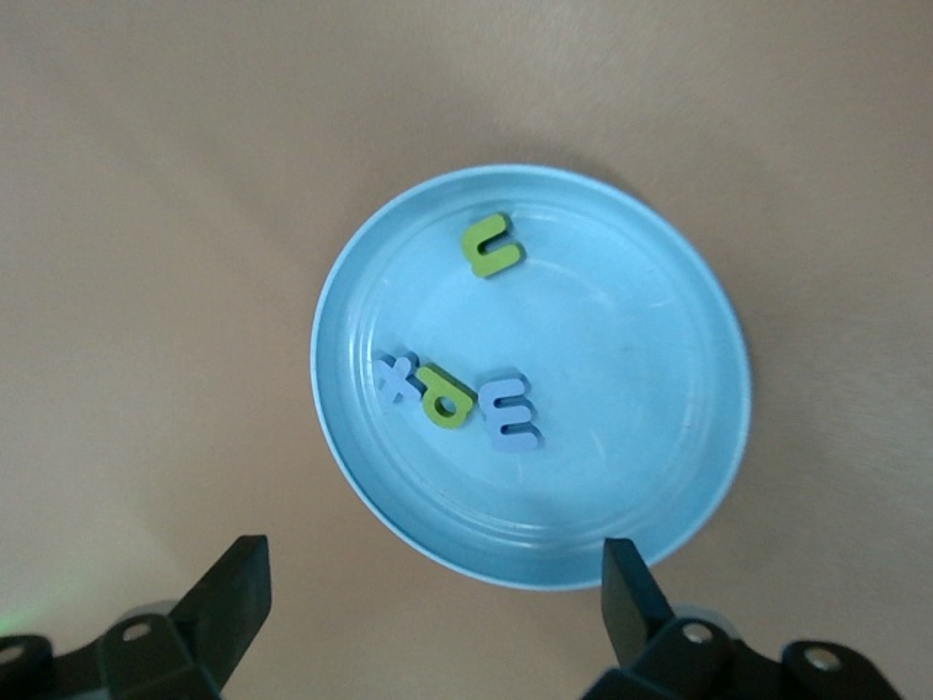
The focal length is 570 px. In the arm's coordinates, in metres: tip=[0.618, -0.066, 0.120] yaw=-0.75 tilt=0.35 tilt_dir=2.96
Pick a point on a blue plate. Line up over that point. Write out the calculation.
Blue plate: pixel (662, 436)
Where the gripper would land: (520, 423)
Error right in the picture ≈ 0.065 m
Error up in the picture ≈ 0.001 m
Picture right, in the arm's axes = (cos(yaw), sin(yaw)) = (cos(-0.75), sin(-0.75)) = (0.732, -0.682)
Picture up, in the arm's axes = (-sin(yaw), cos(yaw)) = (0.682, 0.732)
Move = error right × picture right + error up × picture up = 0.065 × (0.732, -0.682) + 0.001 × (0.682, 0.732) = (0.048, -0.044) m
New position = tip + move = (0.618, -0.066) + (0.048, -0.044) = (0.666, -0.110) m
Distance to move = √(0.048² + (-0.044)²) = 0.065 m
Already lined up (within 0.02 m)? 0.065 ≥ 0.02, so no
